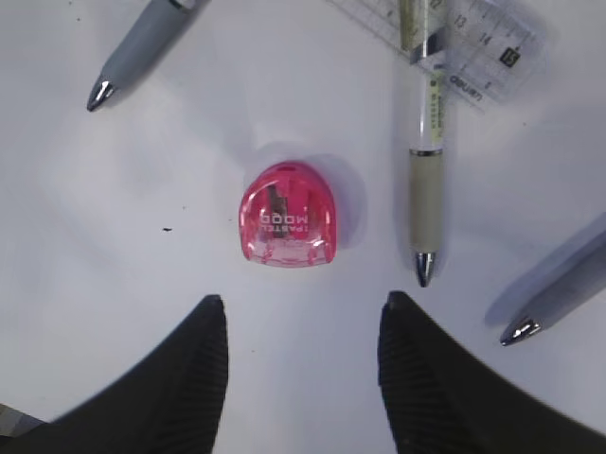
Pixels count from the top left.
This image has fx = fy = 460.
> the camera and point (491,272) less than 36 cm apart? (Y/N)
Y
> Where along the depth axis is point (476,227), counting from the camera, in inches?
approx. 7.2 in
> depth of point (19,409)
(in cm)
approx. 25.0 cm
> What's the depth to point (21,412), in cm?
approx. 25.6 cm
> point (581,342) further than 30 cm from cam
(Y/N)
N
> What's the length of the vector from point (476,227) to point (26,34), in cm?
approx. 19.3 cm
